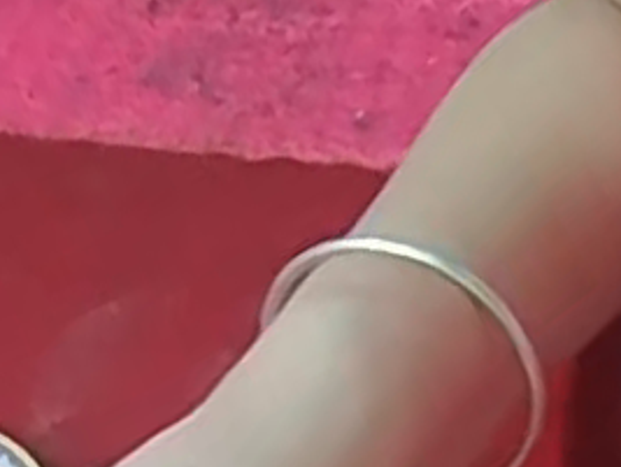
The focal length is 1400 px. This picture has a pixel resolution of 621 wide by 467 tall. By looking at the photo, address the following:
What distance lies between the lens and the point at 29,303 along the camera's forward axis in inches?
16.36

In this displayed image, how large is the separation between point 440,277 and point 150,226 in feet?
0.708

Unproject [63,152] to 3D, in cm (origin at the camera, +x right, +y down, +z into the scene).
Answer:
(-8.5, -2.8, 48.6)

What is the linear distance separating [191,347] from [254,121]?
0.133 metres

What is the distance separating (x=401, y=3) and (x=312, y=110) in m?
0.077

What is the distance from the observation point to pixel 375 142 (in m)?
0.500

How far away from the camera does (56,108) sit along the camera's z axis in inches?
20.63

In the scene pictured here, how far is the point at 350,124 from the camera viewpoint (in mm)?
515

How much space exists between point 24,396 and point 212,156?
128mm

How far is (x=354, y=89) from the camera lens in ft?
1.748

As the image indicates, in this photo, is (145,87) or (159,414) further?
(145,87)

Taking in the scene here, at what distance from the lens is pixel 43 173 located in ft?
1.552

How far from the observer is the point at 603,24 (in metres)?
0.332

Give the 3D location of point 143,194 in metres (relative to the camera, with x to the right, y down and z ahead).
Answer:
(-0.055, -0.013, 0.464)

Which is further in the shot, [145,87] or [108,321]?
[145,87]

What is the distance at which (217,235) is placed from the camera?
1.468 ft

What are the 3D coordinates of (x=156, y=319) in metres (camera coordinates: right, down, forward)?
(-0.045, 0.025, 0.414)

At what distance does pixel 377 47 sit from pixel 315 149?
7.5cm

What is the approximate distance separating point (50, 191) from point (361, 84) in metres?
0.134

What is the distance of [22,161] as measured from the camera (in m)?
0.480
